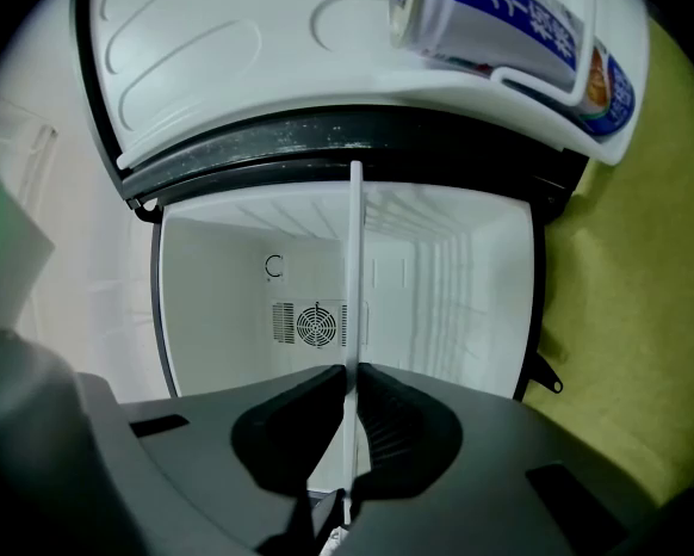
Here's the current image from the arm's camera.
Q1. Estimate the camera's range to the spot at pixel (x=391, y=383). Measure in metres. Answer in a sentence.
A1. Seen from the camera, the spot at pixel (x=391, y=383) lies at a depth of 0.079 metres.

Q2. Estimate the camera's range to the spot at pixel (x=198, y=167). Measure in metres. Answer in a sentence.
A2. Seen from the camera, the spot at pixel (x=198, y=167) lies at a depth of 0.095 metres.

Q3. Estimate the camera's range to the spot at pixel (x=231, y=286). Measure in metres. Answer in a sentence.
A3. Seen from the camera, the spot at pixel (x=231, y=286) lies at a depth of 0.283 metres.

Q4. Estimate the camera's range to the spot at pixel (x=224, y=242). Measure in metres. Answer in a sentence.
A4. Seen from the camera, the spot at pixel (x=224, y=242) lies at a depth of 0.258 metres.

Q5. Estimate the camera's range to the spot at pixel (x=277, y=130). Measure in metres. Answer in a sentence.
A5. Seen from the camera, the spot at pixel (x=277, y=130) lies at a depth of 0.084 metres.

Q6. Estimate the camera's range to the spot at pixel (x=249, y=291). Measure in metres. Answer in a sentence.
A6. Seen from the camera, the spot at pixel (x=249, y=291) lies at a depth of 0.329 metres.

